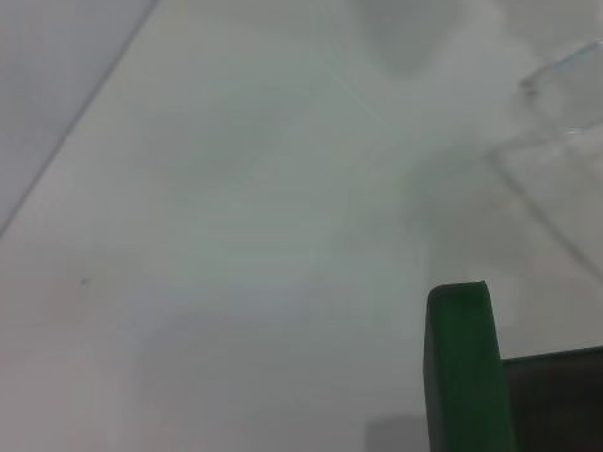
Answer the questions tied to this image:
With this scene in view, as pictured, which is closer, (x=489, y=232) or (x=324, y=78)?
(x=489, y=232)

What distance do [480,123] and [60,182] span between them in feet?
0.77

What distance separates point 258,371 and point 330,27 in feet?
0.68

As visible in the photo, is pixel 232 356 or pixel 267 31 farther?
pixel 267 31

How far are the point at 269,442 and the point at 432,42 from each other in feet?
0.74

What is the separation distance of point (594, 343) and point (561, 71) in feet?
0.46

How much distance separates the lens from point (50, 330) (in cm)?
39.6

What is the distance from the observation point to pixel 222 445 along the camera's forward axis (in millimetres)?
339

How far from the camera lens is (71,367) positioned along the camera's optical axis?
1.250ft

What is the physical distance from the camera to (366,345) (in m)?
0.34

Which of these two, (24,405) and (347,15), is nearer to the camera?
(24,405)

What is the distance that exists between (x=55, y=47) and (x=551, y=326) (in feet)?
0.98

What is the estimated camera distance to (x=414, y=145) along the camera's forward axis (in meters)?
0.39

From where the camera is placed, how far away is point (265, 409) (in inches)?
13.42

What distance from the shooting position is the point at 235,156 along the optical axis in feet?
1.37

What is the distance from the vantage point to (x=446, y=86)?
39.7 centimetres

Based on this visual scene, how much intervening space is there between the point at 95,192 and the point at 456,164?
0.654ft

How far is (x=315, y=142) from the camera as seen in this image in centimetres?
40.5

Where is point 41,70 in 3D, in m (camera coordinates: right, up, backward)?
(-0.143, 0.086, -0.426)

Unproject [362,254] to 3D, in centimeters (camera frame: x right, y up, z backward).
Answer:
(2.9, -1.3, -36.4)

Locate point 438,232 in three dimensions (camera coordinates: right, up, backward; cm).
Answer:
(6.3, -0.3, -35.8)
